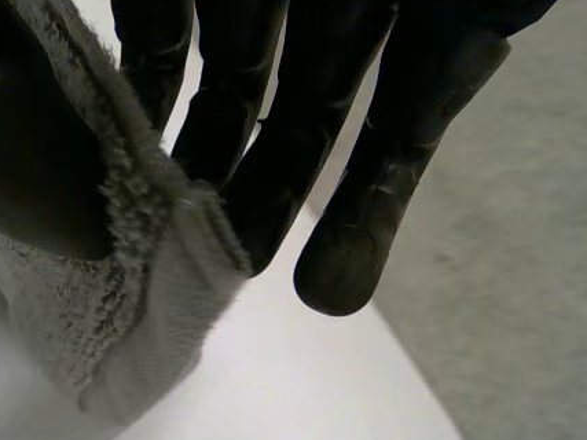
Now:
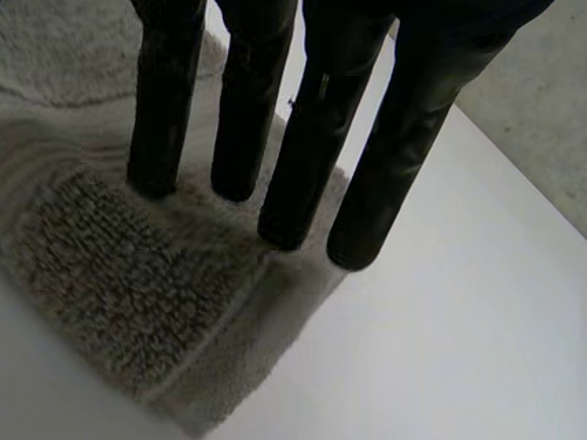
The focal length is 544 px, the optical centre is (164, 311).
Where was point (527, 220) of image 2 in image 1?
[359, 366]
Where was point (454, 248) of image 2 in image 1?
[260, 392]
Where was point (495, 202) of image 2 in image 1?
[331, 351]
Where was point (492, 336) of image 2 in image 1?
out of view
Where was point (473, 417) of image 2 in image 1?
out of view
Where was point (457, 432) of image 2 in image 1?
out of view
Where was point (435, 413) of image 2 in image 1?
out of view
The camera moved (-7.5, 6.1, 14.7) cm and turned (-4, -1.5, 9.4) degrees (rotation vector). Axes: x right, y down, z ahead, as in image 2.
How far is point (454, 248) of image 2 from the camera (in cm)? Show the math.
In image 1: (260, 392)
Lens distortion: small
With the camera's turn undone = (260, 392) rotated by (4, 1.5, -9.4) degrees = (283, 336)
Shift in x = 283 - 454 = -171 px
Pixels from centre = 283 - 164 = 119 px
Depth = (focal length · move right - pixels from centre · move ahead) / shift = (544 · (-7.5) - 119 · 14.7) / (-171) = (-4080 - 1749.3) / (-171) = -5829.3 / (-171) = 34.1 cm
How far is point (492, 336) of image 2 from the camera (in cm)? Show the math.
In image 1: out of view, so can't triangulate
Depth ≈ 29.3 cm
